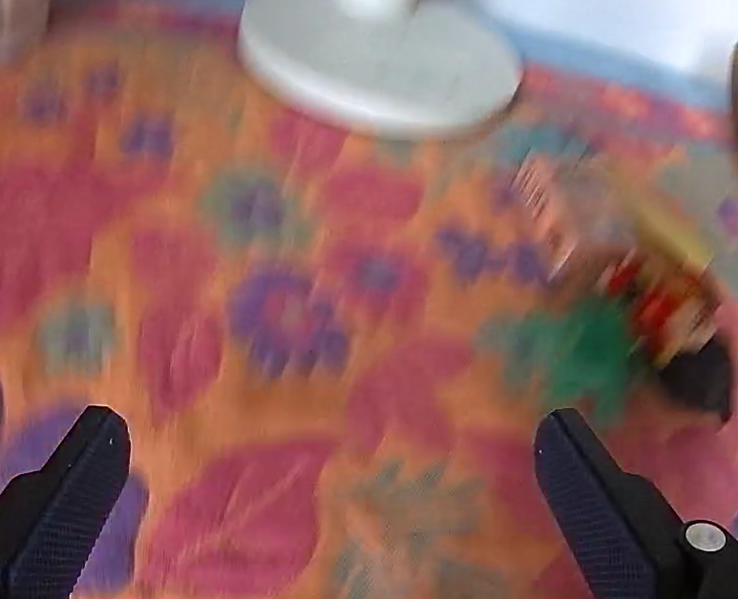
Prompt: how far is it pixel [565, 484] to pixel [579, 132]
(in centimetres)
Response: 25.7

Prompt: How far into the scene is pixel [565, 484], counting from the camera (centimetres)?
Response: 9.8

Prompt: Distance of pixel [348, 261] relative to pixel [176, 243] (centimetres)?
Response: 6.0

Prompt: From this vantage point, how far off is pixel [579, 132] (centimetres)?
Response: 30.6

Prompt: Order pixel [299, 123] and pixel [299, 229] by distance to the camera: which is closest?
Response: pixel [299, 229]

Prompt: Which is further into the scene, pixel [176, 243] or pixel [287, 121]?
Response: pixel [287, 121]

